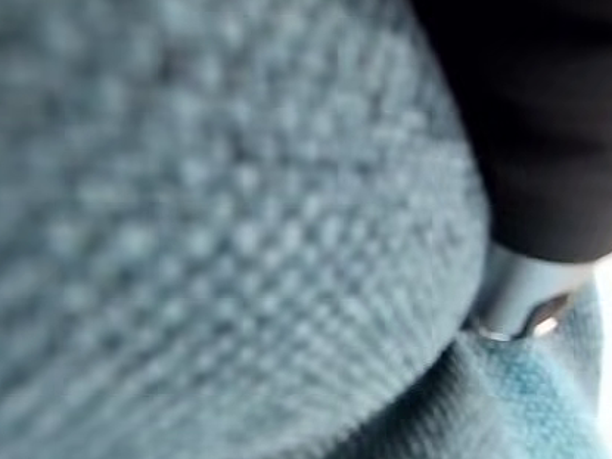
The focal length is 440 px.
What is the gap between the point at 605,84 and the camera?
47 mm

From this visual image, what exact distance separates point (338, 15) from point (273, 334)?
0.035 meters

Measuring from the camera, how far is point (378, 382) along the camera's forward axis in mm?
66

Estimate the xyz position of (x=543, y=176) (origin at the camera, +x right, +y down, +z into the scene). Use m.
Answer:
(0.033, -0.007, 0.058)

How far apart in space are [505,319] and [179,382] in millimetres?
62

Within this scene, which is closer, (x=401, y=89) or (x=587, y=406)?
(x=401, y=89)

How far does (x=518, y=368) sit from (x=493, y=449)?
1.6 centimetres

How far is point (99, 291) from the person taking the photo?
0.044m

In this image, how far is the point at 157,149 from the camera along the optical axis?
0.048m

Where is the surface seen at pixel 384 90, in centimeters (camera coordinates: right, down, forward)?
(0.9, -1.6, 5.1)

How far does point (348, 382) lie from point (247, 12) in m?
0.048

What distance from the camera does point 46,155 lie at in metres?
0.046

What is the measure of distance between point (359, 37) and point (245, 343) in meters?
0.035

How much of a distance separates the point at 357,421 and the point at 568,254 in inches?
1.63

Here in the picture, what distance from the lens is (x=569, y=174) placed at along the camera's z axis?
0.057 meters

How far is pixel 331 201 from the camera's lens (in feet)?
0.161

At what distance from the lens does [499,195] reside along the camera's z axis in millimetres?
65

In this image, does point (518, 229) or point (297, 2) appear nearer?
point (297, 2)

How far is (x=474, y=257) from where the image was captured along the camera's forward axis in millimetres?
69

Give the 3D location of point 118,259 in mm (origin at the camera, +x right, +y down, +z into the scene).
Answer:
(-17, 3, 44)
